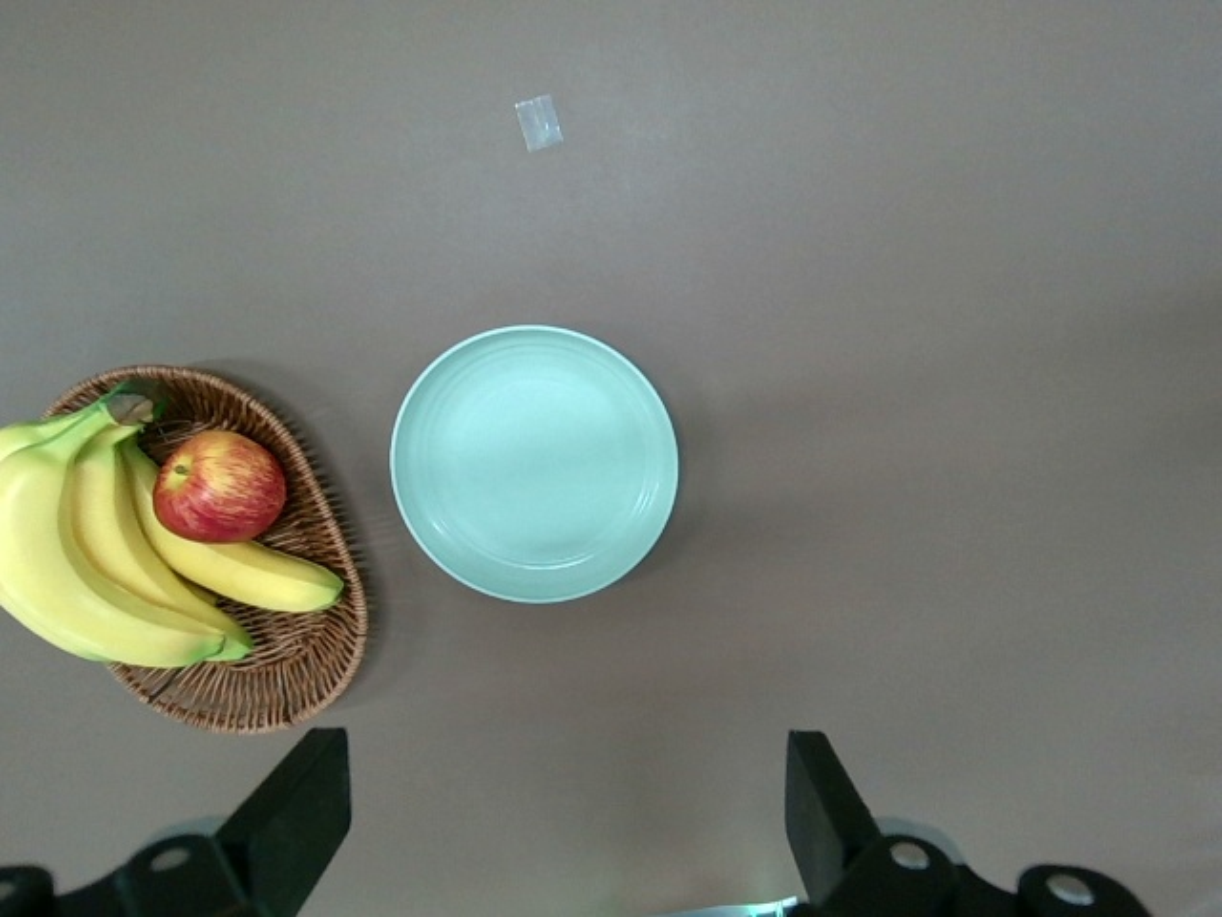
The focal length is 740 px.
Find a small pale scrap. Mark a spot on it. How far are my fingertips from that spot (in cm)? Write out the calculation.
Where the fingertips would meet: at (570, 746), depth ≈ 16.4 cm
Small pale scrap: at (539, 125), depth ≈ 47.3 cm
Ahead = object depth - fingertip depth = 47.3 - 16.4 = 30.9 cm
Right of the fingertips ≈ -3.9 cm
Down from the fingertips ≈ -28.1 cm
Distance = sqrt(ahead^2 + right^2 + down^2) = sqrt(30.9^2 + (-3.9)^2 + (-28.1)^2) = 41.9 cm
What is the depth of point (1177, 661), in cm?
56.8
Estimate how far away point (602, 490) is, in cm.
53.0
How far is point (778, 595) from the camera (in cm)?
55.4
